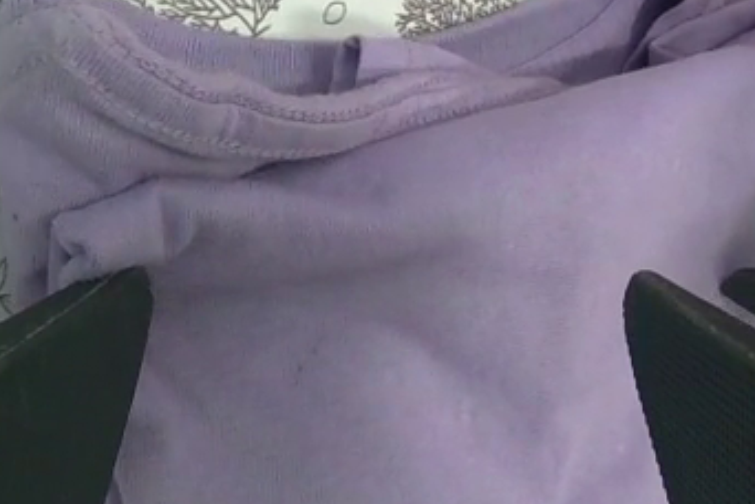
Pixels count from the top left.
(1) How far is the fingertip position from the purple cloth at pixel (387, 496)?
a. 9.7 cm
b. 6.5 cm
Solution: b.
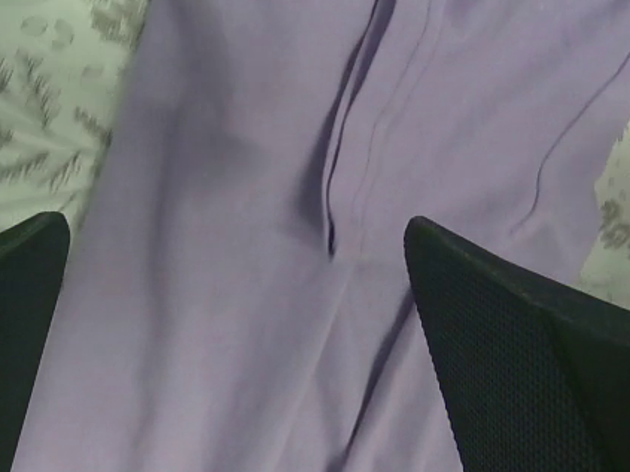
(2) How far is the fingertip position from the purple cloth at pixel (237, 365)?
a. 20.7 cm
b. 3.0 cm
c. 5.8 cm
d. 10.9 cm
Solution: d.
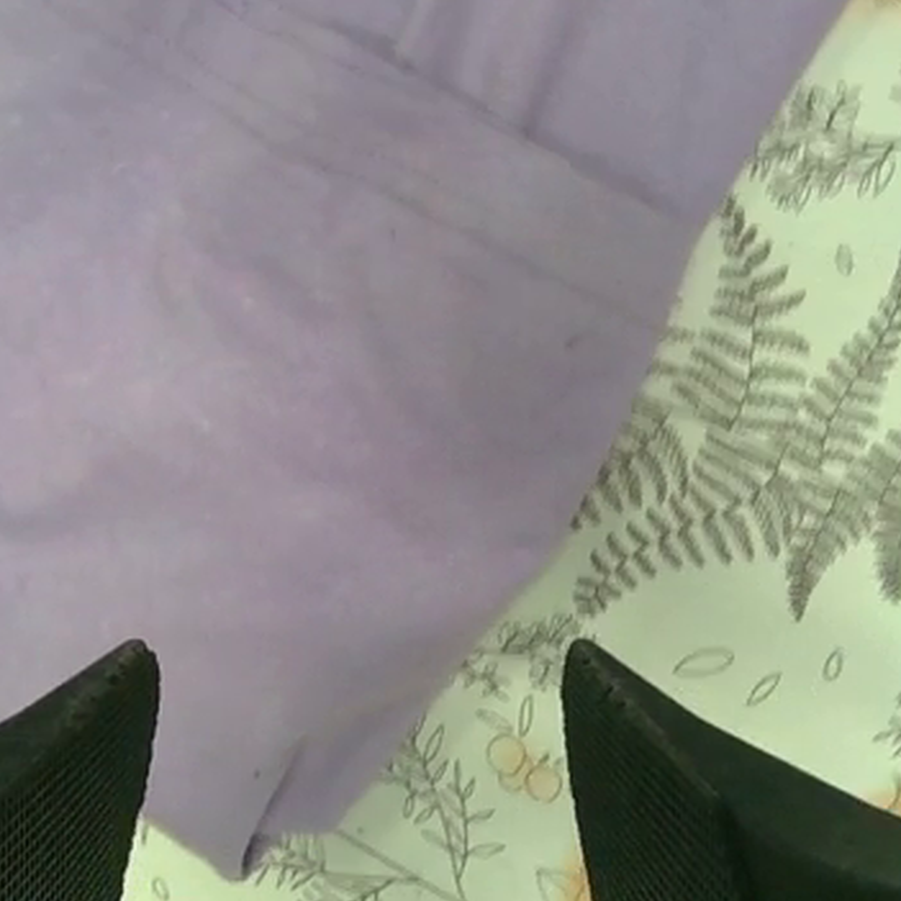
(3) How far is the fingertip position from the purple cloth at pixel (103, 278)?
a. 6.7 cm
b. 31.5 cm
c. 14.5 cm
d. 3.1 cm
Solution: c.
